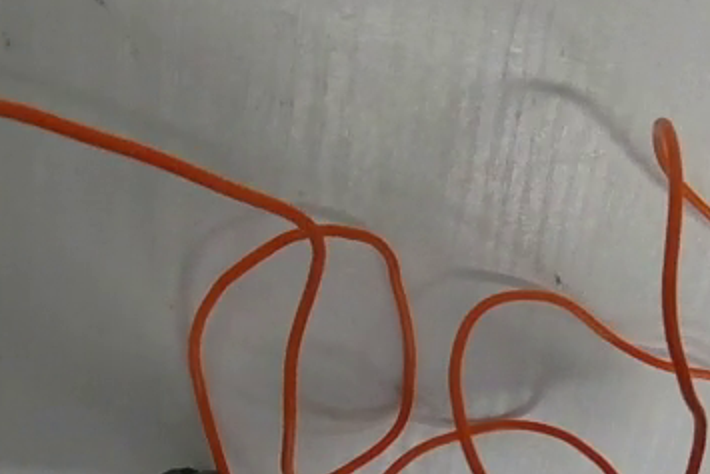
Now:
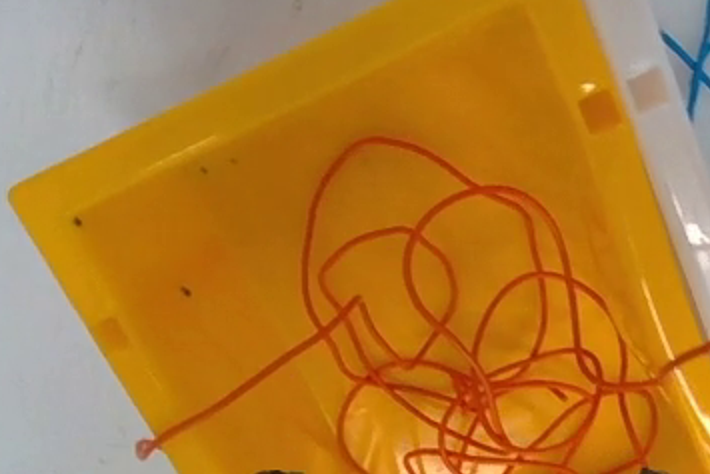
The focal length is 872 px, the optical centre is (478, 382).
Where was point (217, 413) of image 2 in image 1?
moved
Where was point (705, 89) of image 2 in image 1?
out of view
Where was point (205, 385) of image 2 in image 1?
moved
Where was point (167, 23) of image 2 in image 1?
out of view
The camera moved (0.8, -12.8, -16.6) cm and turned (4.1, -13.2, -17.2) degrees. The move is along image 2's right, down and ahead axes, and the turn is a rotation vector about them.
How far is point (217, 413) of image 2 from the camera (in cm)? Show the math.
Same point in image 1: it moved, so can't triangulate
Depth by eye ≈ 20.7 cm
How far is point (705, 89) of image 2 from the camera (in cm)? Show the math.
Same point in image 1: out of view, so can't triangulate
Depth by eye ≈ 23.9 cm
